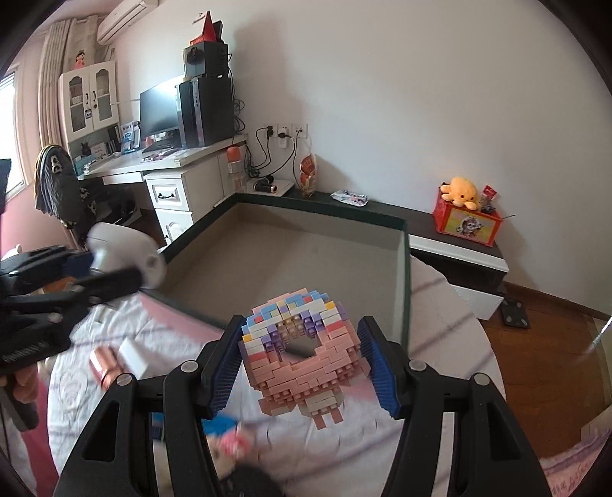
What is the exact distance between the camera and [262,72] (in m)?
0.954

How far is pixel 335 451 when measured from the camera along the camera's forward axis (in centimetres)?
13.9

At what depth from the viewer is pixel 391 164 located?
3.475 ft

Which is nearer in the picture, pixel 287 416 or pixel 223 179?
pixel 287 416

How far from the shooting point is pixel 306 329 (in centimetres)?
10.0

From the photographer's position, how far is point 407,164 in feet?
3.380

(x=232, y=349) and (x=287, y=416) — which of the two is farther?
(x=287, y=416)

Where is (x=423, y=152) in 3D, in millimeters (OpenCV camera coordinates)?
(598, -536, 960)

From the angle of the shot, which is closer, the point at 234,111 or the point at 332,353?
the point at 332,353

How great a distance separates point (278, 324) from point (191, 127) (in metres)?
1.191

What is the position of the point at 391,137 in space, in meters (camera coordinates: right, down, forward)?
(0.441, -0.608, 0.978)

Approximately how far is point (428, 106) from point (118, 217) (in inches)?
82.69

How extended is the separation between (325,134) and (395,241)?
980 mm

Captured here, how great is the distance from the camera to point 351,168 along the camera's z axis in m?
1.147

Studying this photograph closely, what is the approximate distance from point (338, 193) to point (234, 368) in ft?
3.995

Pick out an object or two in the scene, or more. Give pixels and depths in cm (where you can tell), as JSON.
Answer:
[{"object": "tabletop", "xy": [440, 344], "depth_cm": 21.0}, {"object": "open pink box", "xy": [306, 263], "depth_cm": 31.5}, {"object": "pink brick model", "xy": [301, 347]}]

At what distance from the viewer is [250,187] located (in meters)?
1.216

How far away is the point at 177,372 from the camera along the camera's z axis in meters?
0.068
